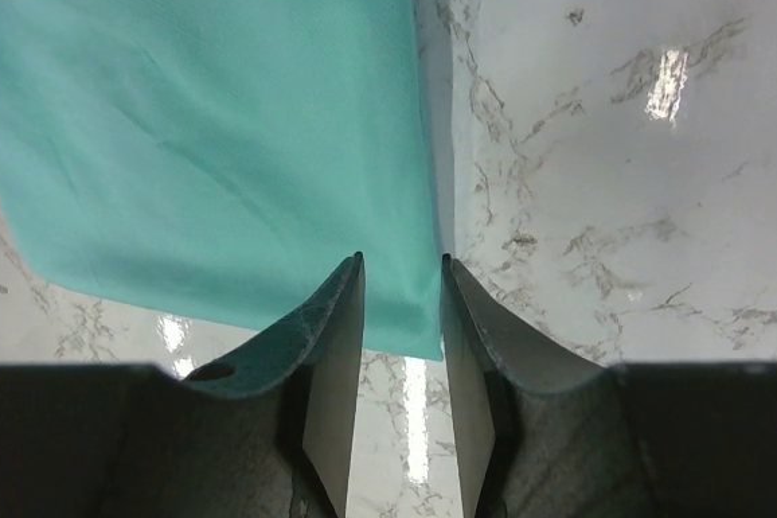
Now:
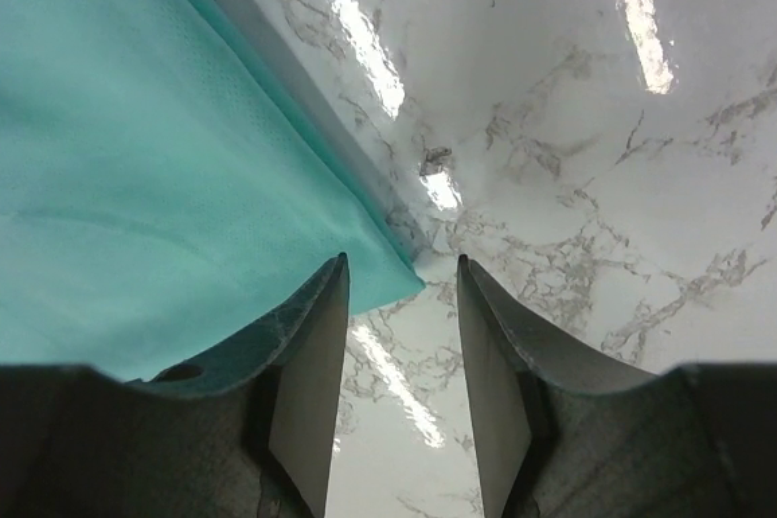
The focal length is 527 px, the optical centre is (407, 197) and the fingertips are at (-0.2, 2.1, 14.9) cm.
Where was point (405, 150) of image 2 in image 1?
[501, 224]
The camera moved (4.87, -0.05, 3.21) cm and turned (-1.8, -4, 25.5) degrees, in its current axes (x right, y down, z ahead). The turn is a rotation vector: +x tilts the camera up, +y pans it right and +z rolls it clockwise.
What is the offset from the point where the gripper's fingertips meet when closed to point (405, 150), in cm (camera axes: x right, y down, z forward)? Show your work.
In image 1: (501, 224)
Lens distortion: small
Corrected for the turn = (501, 224) rotated by (1.8, 4, -25.5) degrees = (537, 156)
Disparity in x = 537 − 405 = 132 px
Pixels from centre = 537 − 407 = 130 px
Depth = (focal length × move right − pixels from centre × move ahead) / disparity = (527 × 4.87 − 130 × 3.21) / 132 = (2566.49 − 417.3) / 132 = 2149.19 / 132 = 16.3 cm
Right of the camera = (x − centre x) × depth / focal length = (405 − 407) × 16.3 / 527 = -0.1 cm
Down from the camera = (y − centre y) × depth / focal length = (150 − 197) × 16.3 / 527 = -1.5 cm
From the fingertips = (right, down, depth) − fingertips = (-0.1, -1.5, 16.3) − (-0.2, 2.1, 14.9) = (0.1, -3.6, 1.4) cm
Is that point where the fingertips would close? no
